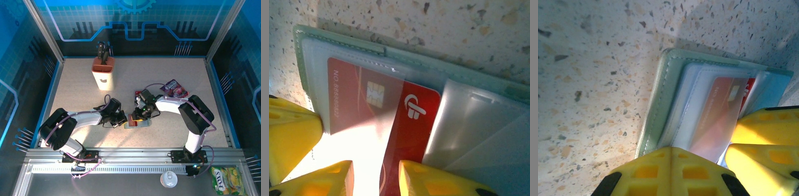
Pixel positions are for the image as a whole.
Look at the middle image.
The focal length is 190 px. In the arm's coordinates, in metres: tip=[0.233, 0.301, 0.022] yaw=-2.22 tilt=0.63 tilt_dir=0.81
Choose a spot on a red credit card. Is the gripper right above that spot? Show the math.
Red credit card: pixel (412, 121)
Spot straight below the gripper: (384, 162)
Offset right in the picture ≈ 0.014 m
Offset up in the picture ≈ 0.029 m
Picture right, in the arm's axes = (cos(yaw), sin(yaw)) = (cos(-2.22), sin(-2.22)) = (-0.605, -0.797)
Picture up, in the arm's axes = (-sin(yaw), cos(yaw)) = (0.797, -0.605)
Move = offset right × picture right + offset up × picture up = 0.014 × (-0.605, -0.797) + 0.029 × (0.797, -0.605) = (0.015, -0.029) m
Goal = tip + move = (0.233, 0.301) + (0.015, -0.029) = (0.248, 0.272) m
Distance to move = √(0.015² + (-0.029)²) = 0.033 m
Lined up (within 0.02 m)? 0.033 ≥ 0.02, so no
